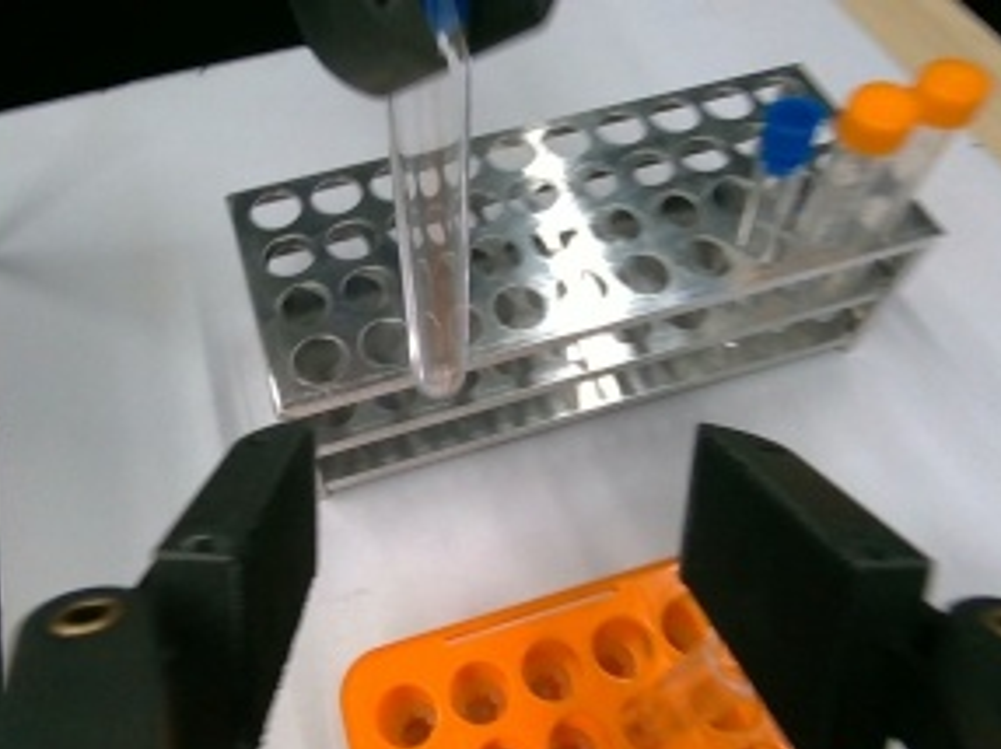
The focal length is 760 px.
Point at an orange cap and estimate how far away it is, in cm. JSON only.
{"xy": [953, 82], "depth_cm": 22.9}
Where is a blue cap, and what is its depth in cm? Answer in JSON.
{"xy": [796, 113], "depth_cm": 22.5}
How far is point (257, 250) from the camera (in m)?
0.276
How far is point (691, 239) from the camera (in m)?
0.272
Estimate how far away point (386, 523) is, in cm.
30.2
